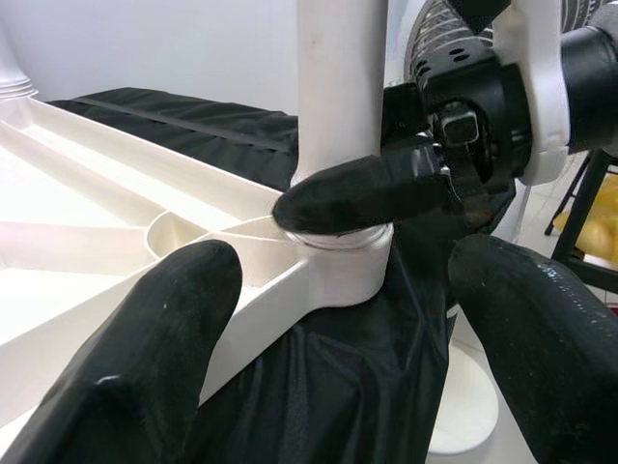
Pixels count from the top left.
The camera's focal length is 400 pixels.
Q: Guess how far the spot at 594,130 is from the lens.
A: 5.4 inches
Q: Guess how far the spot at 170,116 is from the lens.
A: 17.5 inches
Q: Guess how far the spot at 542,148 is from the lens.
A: 5.5 inches
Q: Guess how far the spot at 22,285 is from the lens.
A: 8.1 inches
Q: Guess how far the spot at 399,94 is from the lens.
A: 7.2 inches
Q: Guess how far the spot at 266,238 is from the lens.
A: 7.9 inches
